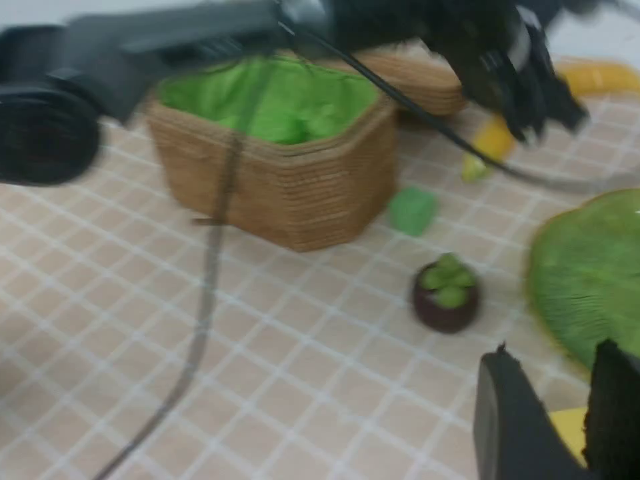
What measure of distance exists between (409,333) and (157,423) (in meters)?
0.229

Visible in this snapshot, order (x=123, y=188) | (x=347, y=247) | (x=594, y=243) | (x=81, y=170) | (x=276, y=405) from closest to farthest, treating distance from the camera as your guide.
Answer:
(x=81, y=170)
(x=276, y=405)
(x=594, y=243)
(x=347, y=247)
(x=123, y=188)

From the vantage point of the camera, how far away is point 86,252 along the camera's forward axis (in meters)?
0.683

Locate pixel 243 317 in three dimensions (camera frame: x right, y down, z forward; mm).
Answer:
(-74, 74, 579)

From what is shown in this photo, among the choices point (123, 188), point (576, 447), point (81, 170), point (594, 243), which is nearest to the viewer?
point (81, 170)

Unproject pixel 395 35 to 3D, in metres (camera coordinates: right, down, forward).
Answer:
(0.045, -0.124, 0.368)

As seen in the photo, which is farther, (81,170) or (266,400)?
(266,400)

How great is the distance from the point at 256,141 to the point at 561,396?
1.125 ft

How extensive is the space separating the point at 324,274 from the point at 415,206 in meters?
0.115

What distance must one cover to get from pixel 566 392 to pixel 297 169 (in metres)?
0.290

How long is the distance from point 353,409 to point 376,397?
0.072ft

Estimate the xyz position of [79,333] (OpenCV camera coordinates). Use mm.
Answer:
(-235, 92, 591)

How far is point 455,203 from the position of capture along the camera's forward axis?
2.165ft

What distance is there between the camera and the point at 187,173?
663 millimetres

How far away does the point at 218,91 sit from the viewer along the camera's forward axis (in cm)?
70.1

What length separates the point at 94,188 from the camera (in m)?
0.774

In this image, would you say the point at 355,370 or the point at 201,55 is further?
the point at 355,370

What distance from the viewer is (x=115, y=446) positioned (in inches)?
19.41

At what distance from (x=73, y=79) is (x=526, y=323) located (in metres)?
0.407

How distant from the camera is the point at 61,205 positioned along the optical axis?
75.6cm

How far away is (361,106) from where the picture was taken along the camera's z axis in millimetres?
652

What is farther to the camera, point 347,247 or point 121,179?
point 121,179

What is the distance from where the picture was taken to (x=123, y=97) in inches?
13.35
